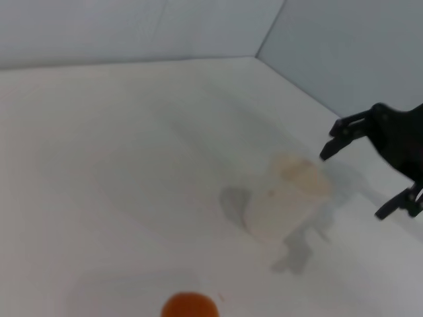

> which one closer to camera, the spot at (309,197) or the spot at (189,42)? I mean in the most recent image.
The spot at (309,197) is the nearer one.
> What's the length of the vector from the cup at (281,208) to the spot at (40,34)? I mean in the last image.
Somewhere around 332 millimeters.
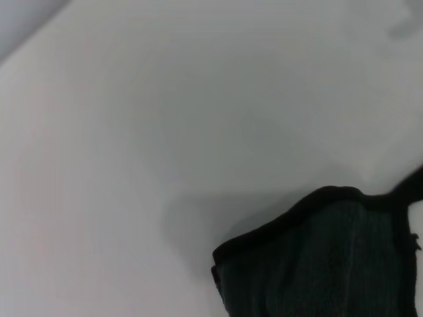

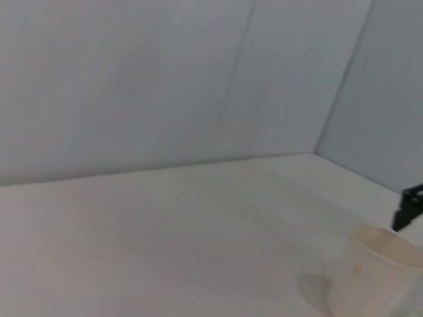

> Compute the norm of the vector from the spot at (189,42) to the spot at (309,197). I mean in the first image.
Somewhere around 429 millimeters.
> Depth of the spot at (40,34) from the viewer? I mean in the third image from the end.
Estimated at 463 millimeters.
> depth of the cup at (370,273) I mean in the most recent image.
Its depth is about 348 millimeters.
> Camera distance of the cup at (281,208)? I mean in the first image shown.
402 millimeters, roughly.
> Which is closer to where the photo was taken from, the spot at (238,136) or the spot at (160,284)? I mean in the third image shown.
The spot at (160,284) is the nearer one.
